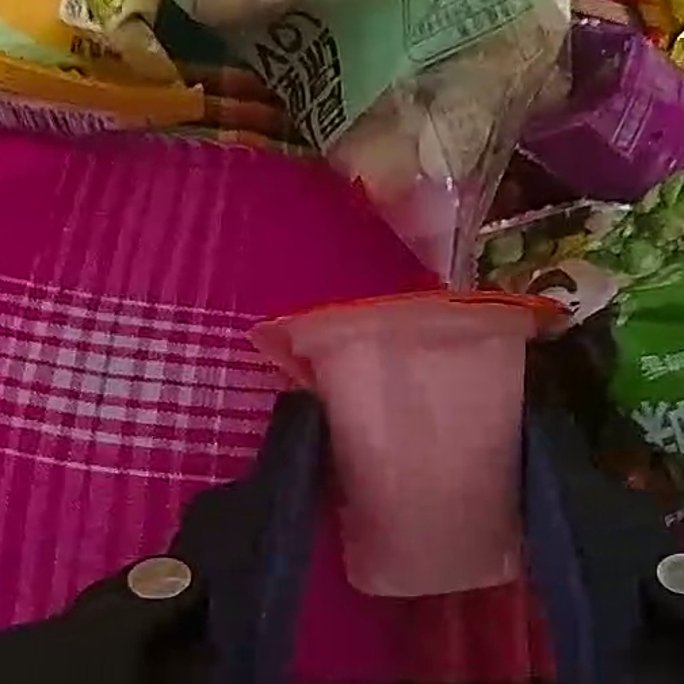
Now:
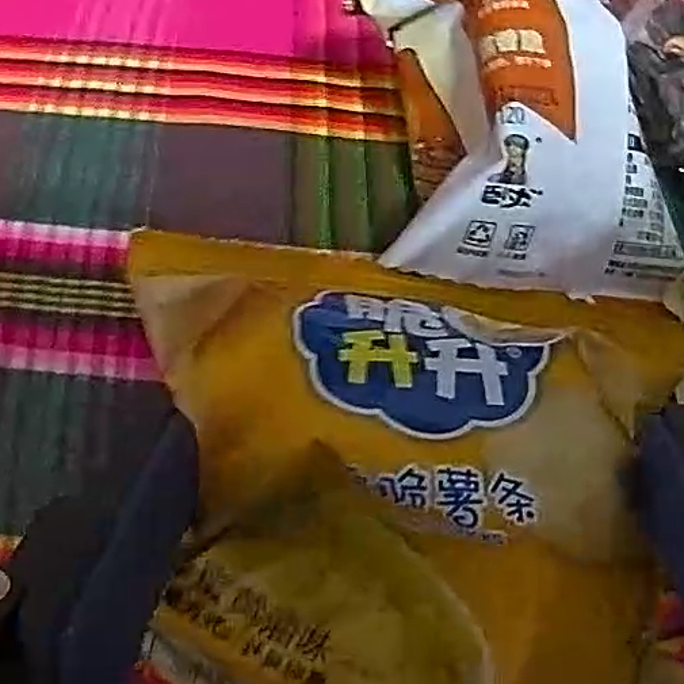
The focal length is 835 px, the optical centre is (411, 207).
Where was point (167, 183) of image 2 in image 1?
out of view
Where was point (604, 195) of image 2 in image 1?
out of view
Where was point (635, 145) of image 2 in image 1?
out of view
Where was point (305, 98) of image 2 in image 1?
out of view
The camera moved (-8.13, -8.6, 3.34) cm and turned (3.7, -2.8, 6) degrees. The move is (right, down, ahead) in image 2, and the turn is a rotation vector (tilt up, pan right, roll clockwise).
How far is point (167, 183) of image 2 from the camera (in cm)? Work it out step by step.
Match in image 1: out of view, so can't triangulate
Estimated depth ~ 19.6 cm
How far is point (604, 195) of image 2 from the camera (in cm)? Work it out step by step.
Match in image 1: out of view, so can't triangulate
Estimated depth ~ 17.7 cm
